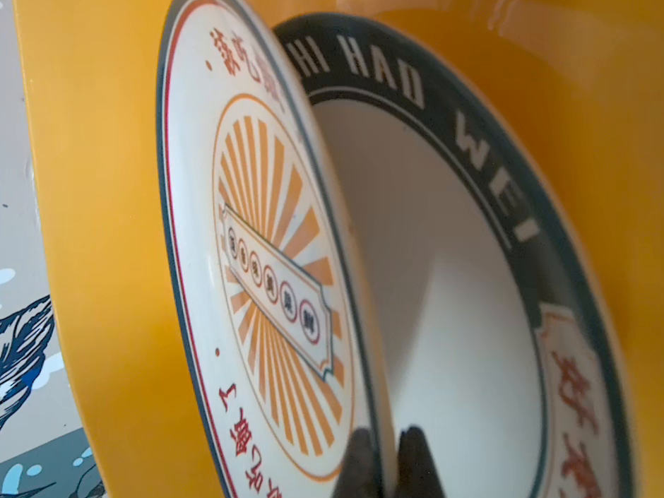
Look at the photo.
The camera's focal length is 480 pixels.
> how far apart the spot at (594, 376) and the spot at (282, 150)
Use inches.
3.5 in.
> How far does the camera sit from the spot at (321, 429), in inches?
5.9 in.
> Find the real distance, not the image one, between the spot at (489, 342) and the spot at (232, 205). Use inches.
4.1 in.
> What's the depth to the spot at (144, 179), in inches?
9.2 in.
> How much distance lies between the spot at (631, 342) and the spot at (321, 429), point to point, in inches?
3.5 in.
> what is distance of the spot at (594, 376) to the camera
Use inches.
3.3 in.
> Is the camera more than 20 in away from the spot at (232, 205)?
No.
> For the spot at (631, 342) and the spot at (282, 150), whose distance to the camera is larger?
The spot at (282, 150).
